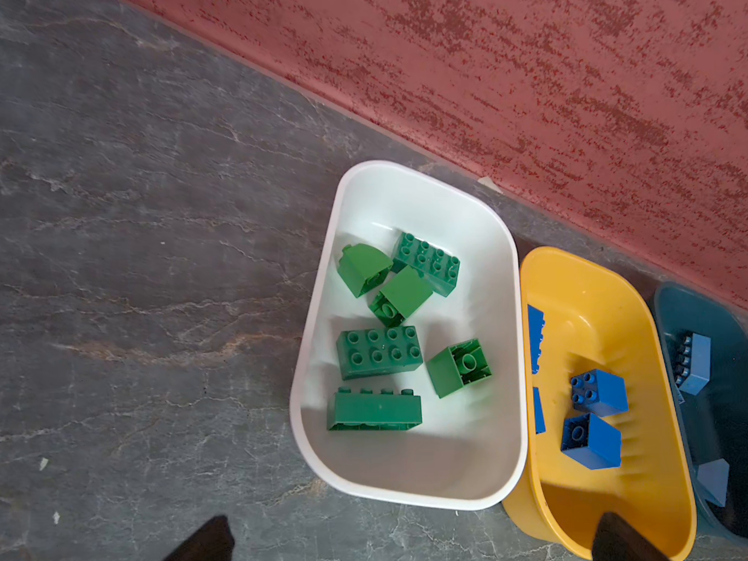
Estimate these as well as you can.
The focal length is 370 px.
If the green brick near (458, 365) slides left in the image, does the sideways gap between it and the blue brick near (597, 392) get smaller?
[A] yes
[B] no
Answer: [B]
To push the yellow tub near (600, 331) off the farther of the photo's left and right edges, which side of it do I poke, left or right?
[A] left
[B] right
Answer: [B]
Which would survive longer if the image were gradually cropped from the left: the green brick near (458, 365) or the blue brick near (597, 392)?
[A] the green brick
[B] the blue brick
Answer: [B]
